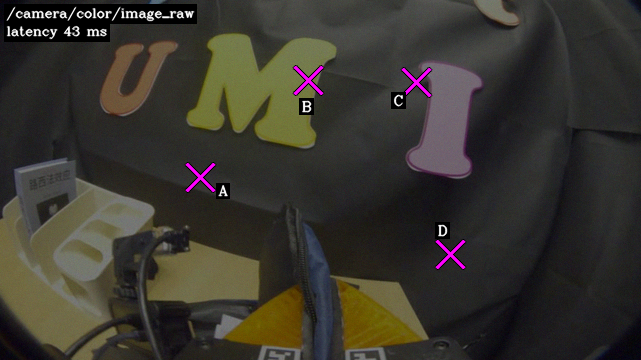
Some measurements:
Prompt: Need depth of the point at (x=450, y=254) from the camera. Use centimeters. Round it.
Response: 57

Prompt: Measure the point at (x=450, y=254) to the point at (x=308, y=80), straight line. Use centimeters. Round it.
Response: 60

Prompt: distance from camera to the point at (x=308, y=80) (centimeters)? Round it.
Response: 56

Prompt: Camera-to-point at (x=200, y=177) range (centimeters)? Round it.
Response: 61

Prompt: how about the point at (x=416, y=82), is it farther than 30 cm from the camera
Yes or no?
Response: Yes.

